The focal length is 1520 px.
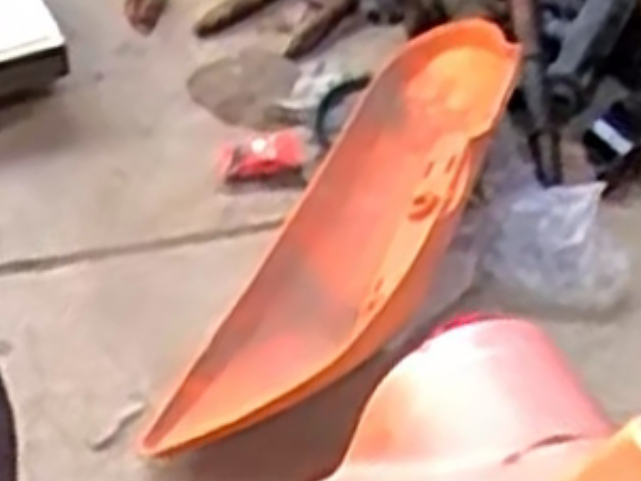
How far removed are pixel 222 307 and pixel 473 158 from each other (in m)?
0.17

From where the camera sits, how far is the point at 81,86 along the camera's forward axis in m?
1.01

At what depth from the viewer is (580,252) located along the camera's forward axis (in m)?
0.86

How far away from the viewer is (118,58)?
1035mm

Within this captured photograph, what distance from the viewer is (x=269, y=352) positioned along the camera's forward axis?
2.694 ft

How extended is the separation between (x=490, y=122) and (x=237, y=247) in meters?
0.17

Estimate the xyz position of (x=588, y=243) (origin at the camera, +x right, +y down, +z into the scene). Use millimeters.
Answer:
(153, 2, 858)

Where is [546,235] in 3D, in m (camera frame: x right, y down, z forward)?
(0.130, -0.003, 0.871)

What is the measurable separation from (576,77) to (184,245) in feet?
0.89

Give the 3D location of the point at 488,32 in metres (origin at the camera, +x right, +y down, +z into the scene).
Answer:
(0.104, -0.127, 0.931)

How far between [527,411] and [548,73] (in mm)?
631

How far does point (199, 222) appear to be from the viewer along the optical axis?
93.8cm

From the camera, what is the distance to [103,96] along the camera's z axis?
3.308ft

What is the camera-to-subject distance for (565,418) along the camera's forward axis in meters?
0.36

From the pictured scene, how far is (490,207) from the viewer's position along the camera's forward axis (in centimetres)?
88.3

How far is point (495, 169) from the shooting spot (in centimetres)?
90.7

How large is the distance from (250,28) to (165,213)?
17.6 centimetres
